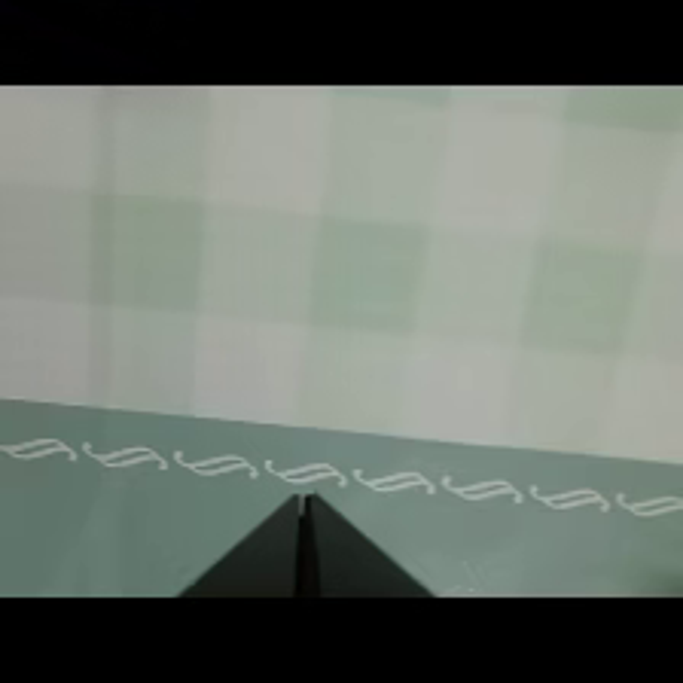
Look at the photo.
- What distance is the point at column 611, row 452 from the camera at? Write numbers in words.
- twenty-eight centimetres
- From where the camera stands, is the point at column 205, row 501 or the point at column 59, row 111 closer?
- the point at column 59, row 111
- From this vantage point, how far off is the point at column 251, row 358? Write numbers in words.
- twenty-seven centimetres
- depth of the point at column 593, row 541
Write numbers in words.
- twenty-nine centimetres
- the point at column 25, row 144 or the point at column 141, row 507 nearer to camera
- the point at column 25, row 144
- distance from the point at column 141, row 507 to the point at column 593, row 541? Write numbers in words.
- nineteen centimetres
